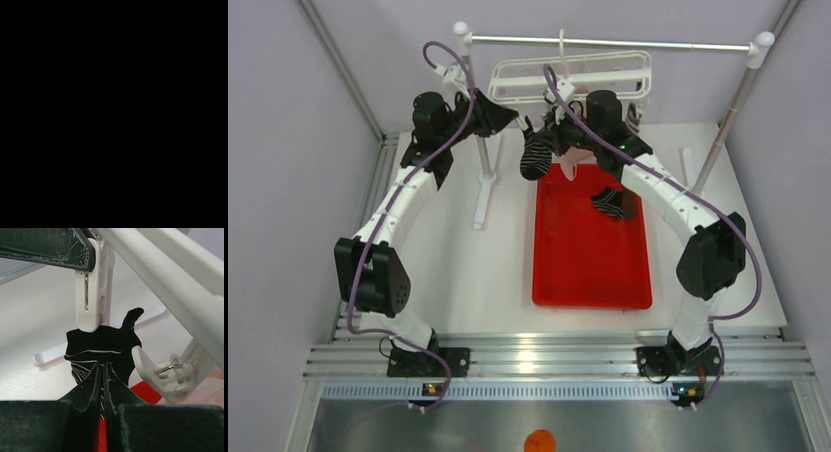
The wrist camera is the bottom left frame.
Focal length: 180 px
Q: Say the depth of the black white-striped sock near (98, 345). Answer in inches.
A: 5.6 inches
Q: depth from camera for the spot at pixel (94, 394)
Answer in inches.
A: 3.3 inches
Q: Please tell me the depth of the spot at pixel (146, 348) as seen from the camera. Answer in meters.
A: 0.467 meters
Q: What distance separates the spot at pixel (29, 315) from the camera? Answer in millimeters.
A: 505 millimeters
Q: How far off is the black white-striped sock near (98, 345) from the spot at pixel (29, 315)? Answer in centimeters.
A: 43.2 centimeters
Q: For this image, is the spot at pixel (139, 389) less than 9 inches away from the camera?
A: no
